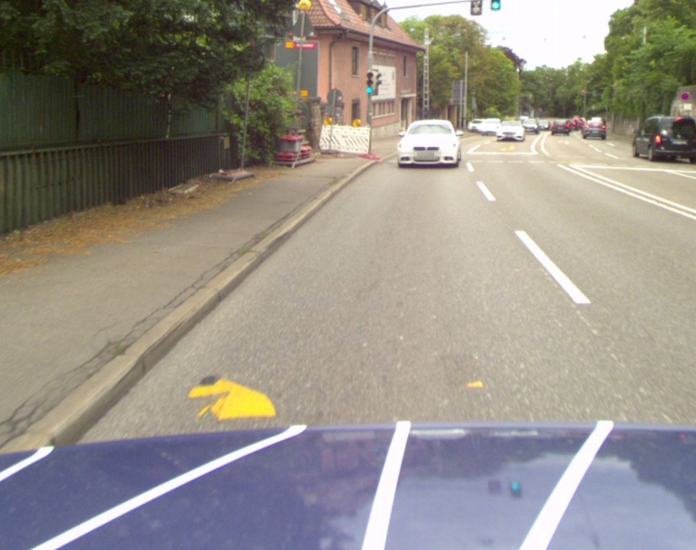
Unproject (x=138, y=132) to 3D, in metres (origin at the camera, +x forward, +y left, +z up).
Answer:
(9.57, 3.29, 2.28)

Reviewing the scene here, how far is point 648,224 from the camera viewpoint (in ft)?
27.0

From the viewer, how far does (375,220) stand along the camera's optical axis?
9.56 meters

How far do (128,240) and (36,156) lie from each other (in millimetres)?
1422

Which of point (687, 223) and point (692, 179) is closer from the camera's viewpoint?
point (687, 223)

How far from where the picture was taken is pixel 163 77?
7702mm

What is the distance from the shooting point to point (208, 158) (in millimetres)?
12478

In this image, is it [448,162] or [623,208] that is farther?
[448,162]

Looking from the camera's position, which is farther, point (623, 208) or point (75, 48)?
point (623, 208)

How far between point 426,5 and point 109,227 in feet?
53.7

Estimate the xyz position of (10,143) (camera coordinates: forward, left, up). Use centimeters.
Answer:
(678, 367, 148)

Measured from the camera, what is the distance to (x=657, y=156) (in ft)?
75.5

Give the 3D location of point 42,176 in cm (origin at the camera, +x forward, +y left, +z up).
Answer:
(737, 357, 121)

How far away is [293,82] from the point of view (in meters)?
15.2

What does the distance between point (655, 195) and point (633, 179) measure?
3.10 metres

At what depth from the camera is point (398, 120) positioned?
38.5 m

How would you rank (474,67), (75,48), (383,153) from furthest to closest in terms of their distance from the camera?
(474,67) → (383,153) → (75,48)

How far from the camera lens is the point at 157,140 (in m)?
10.4

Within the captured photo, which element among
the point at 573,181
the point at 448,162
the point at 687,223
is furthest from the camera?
the point at 448,162

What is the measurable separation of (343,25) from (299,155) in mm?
13047

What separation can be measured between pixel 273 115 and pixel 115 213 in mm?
6610

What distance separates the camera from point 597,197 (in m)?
10.8

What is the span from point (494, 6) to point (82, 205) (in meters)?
16.7
